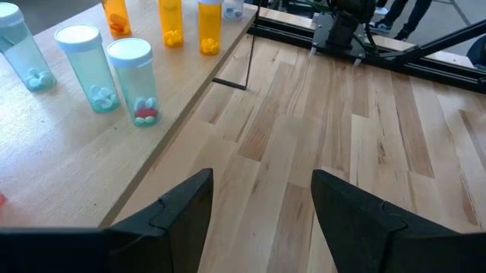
Q: Is the fingertip distance to the bottle at pixel (78, 37) shorter than 3.5 inches?
A: Nope
